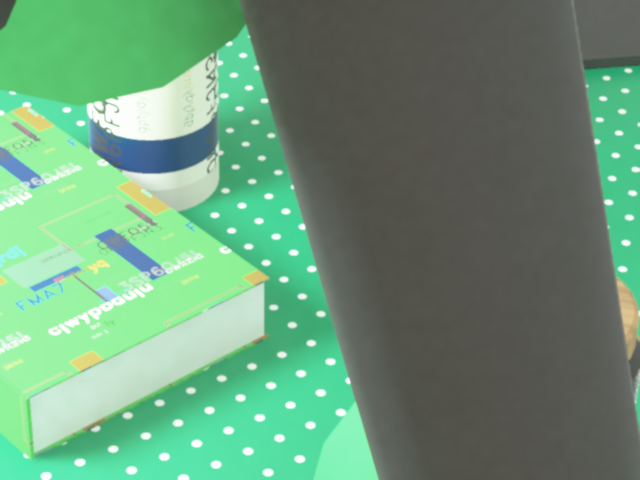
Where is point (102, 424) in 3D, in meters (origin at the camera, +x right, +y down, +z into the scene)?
(-0.099, 0.084, 0.907)

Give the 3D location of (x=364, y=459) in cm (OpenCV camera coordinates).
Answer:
(1.4, 7.1, 64.8)

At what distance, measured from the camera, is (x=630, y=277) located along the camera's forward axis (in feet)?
3.306

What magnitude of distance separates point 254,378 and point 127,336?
6.9cm

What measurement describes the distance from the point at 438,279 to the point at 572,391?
2.54 inches

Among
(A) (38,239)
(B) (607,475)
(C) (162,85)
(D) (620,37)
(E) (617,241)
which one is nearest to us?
(C) (162,85)

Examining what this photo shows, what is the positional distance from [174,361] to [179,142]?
14.5 centimetres

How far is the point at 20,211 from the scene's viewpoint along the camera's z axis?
98.1cm

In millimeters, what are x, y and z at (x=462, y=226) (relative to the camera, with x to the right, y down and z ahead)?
(36, -3, 501)

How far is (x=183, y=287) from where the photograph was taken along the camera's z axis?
0.933 m

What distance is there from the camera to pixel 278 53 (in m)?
0.482

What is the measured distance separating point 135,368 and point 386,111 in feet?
1.483

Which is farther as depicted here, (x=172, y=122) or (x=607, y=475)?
(x=172, y=122)

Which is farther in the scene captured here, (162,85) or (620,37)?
(620,37)

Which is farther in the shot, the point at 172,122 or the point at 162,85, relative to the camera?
the point at 172,122

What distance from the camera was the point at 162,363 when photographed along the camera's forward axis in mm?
920

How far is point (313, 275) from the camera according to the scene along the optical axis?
1.003 m

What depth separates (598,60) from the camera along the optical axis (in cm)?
117.2

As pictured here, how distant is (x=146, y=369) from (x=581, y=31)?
41.0cm

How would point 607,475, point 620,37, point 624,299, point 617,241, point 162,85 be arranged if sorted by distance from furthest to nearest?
point 620,37 → point 617,241 → point 624,299 → point 607,475 → point 162,85

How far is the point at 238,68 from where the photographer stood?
1.170 metres

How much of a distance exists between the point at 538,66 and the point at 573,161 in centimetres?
3.8

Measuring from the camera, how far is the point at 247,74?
116.4 cm
